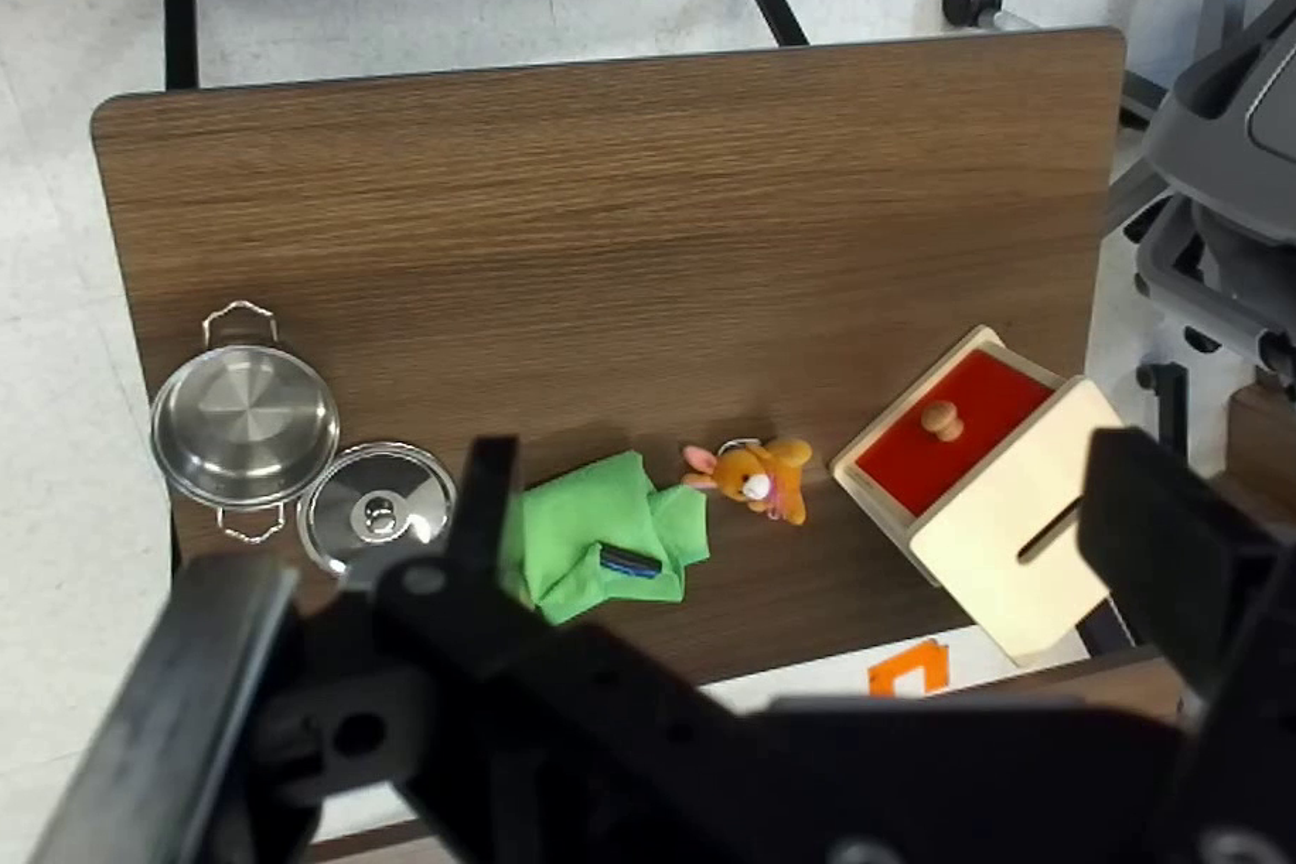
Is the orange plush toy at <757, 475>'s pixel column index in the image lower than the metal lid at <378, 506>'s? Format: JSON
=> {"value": "no"}
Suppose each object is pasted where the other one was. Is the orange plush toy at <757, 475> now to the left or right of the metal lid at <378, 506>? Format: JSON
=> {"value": "left"}
